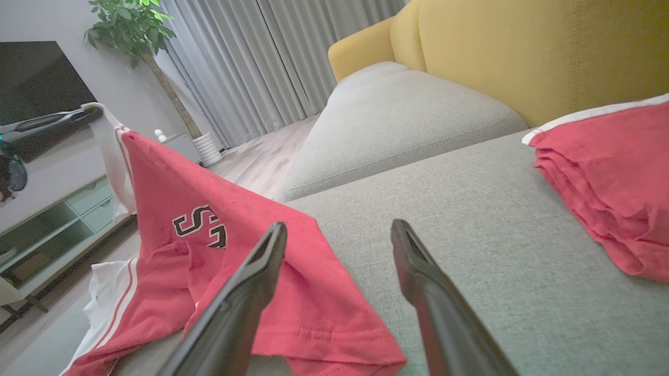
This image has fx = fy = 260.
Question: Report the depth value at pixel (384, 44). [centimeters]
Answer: The camera is 228.9 centimeters from pixel (384, 44).

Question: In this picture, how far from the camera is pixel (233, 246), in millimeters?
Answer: Maybe 242 millimeters.

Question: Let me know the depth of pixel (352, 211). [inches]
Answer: About 12.3 inches.

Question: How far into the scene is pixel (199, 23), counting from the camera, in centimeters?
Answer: Roughly 302.9 centimeters from the viewpoint.

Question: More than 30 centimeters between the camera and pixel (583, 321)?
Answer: no

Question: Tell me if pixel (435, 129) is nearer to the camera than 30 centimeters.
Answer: no

